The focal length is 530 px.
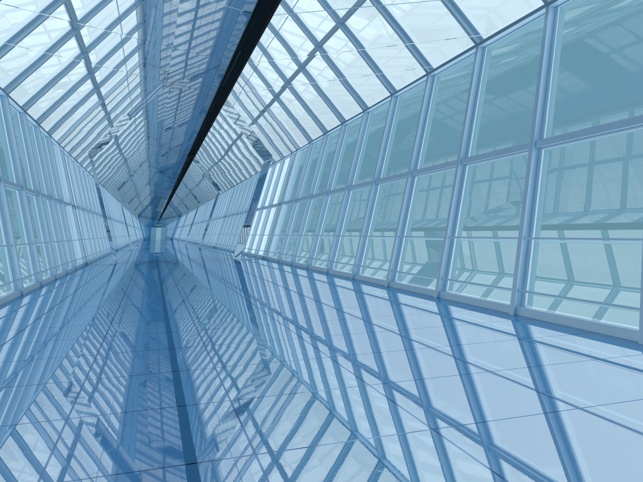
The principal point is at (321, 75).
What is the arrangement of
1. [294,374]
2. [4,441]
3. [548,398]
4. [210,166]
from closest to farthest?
1. [4,441]
2. [548,398]
3. [294,374]
4. [210,166]

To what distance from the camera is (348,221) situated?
31.2 metres

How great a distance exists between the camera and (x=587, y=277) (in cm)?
4192

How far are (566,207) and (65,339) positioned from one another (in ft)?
145

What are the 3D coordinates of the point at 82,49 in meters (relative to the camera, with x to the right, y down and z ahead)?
(-3.88, -0.43, 8.64)

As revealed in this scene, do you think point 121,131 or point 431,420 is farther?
point 121,131

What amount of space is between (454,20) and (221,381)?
19.5 feet

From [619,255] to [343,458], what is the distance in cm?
4925

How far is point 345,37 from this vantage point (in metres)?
7.88

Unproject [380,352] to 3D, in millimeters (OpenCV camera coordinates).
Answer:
(548, 2558, 4908)

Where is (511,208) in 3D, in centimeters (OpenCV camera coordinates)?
(1433, 1006, 4010)

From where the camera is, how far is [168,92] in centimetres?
1033

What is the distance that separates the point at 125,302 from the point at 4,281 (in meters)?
14.7

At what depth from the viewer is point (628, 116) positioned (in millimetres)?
47968

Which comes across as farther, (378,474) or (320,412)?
(320,412)

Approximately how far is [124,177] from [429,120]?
21.4 meters

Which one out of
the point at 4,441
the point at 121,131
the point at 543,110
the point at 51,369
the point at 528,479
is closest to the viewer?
the point at 528,479

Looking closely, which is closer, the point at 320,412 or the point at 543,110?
the point at 320,412

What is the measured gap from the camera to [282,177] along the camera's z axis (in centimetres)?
2311

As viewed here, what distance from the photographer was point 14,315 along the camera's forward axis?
7664 millimetres

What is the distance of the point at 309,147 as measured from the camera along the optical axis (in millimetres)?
21237

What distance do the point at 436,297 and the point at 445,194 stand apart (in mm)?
28884

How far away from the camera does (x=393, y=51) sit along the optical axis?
931 cm
